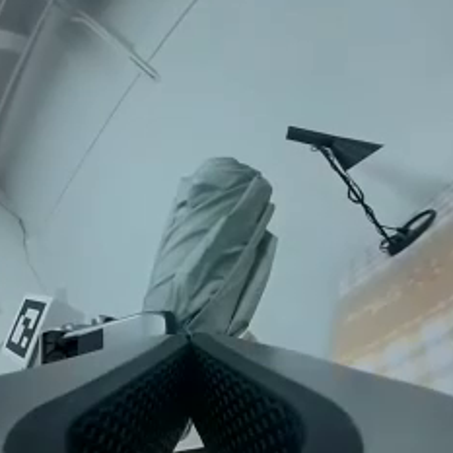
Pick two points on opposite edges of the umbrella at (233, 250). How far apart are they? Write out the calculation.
Physical size ≈ 8.7 cm
Opposite edges: (164, 228), (271, 263)
Apparent size = √((271 - 164)² + (263 - 228)²) = 113 px
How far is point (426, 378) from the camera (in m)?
0.310
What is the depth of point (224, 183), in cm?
22.2
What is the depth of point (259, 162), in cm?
132.1
